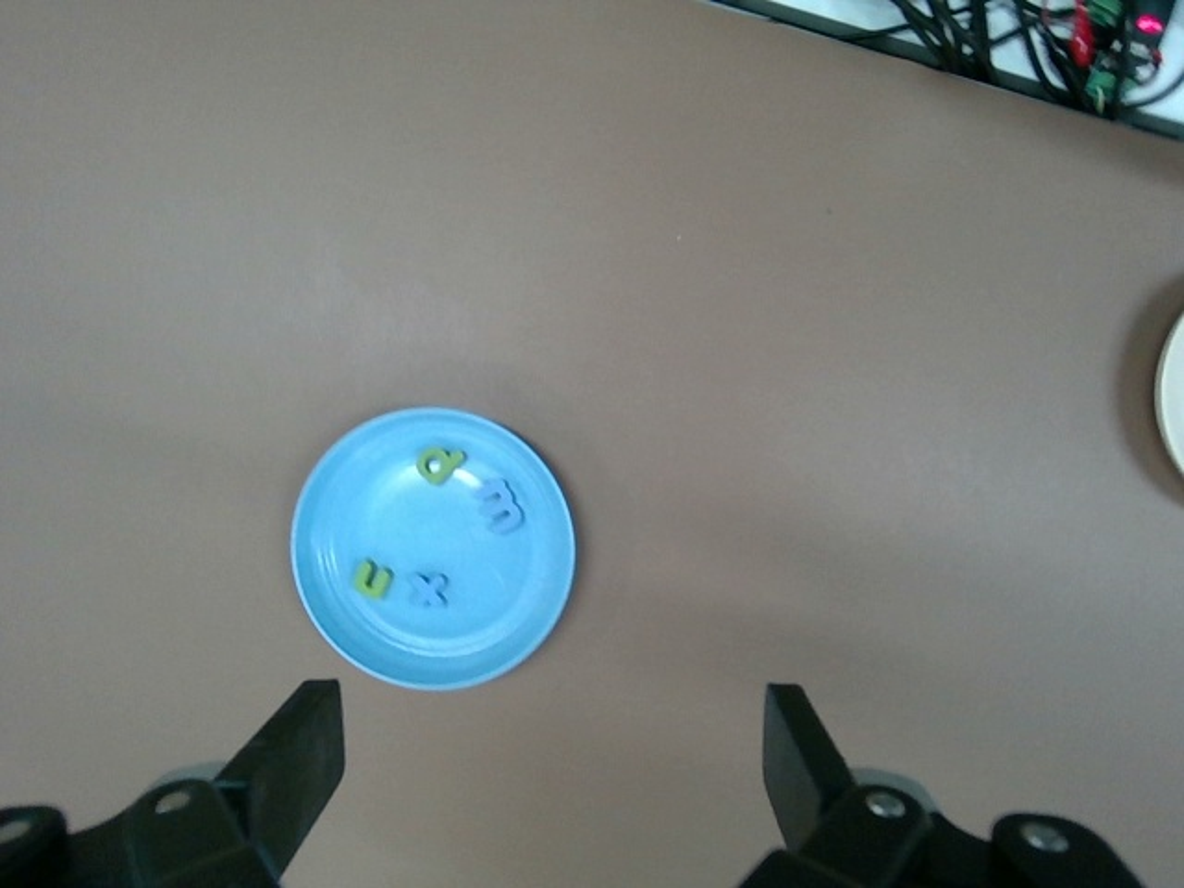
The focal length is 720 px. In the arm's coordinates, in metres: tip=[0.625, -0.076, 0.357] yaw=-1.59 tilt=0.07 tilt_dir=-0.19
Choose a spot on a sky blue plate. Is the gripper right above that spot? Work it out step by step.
Sky blue plate: at (433, 537)
Where the gripper would land: (579, 529)
Gap right in the image ≈ -0.106 m
Gap up in the image ≈ -0.003 m
Image right, in the arm's axes = (cos(yaw), sin(yaw)) = (cos(-1.59), sin(-1.59)) = (-0.019, -1.000)
Image up, in the arm's axes = (-sin(yaw), cos(yaw)) = (1.000, -0.019)
Move = gap right × image right + gap up × image up = -0.106 × (-0.019, -1.000) + (-0.003) × (1.000, -0.019) = (-0.001, 0.106) m
New position = tip + move = (0.625, -0.076) + (-0.001, 0.106) = (0.624, 0.030) m
Distance to move = √((-0.001)² + 0.106²) = 0.106 m
Lined up (within 0.02 m)? 0.106 ≥ 0.02, so no
